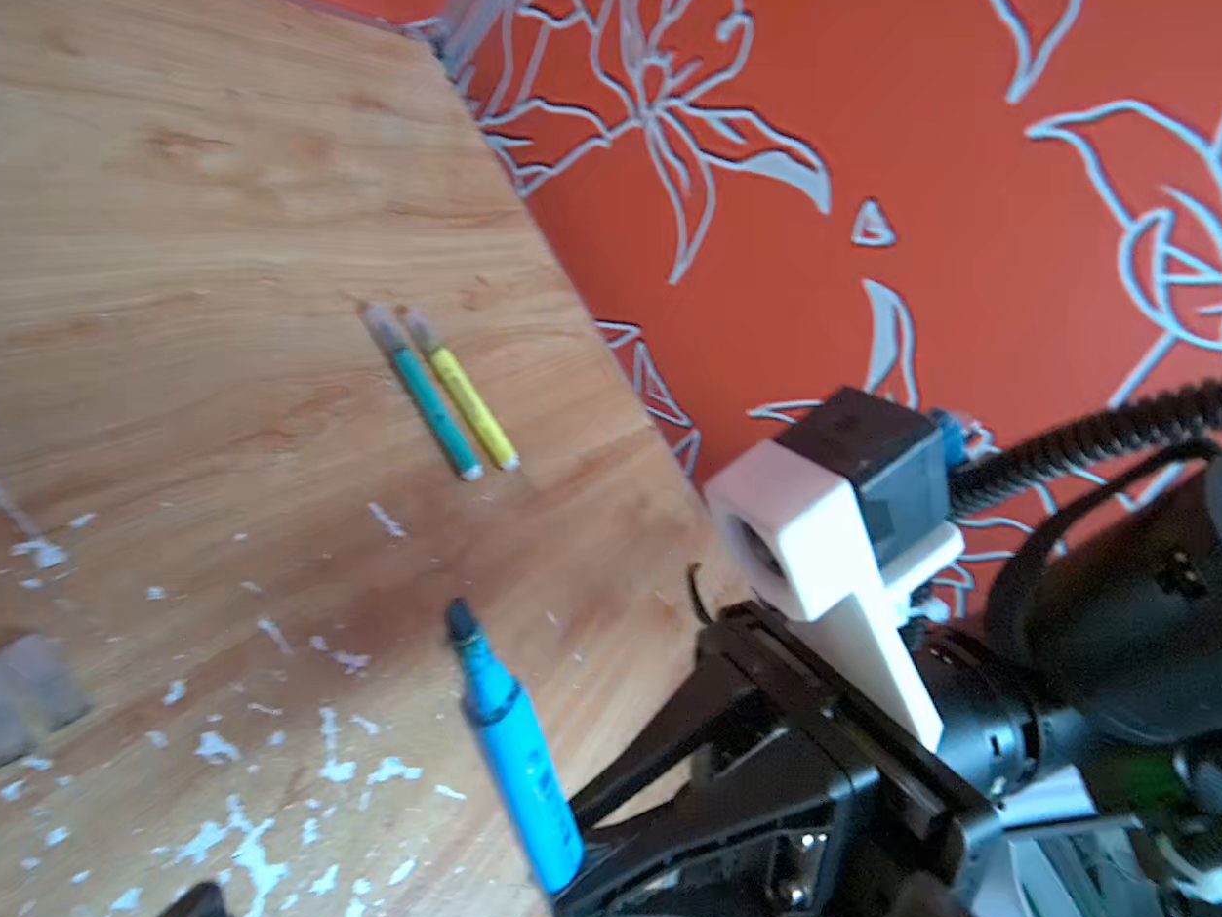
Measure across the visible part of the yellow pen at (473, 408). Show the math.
Real span ≈ 13.7 cm
Edges: (409, 310), (513, 469)
Apparent span = sqrt((513 - 409)^2 + (469 - 310)^2) = 190 px
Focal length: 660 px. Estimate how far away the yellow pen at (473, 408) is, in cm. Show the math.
Depth = focal length * real span / apparent span = 660 * 13.7 / 190 = 47.6 cm
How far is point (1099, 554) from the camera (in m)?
0.187
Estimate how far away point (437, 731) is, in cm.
38.1
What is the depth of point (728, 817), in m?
0.172
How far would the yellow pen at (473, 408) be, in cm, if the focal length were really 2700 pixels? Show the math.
Depth = focal length * real span / apparent span = 2700 * 13.7 / 190 = 194.7 cm
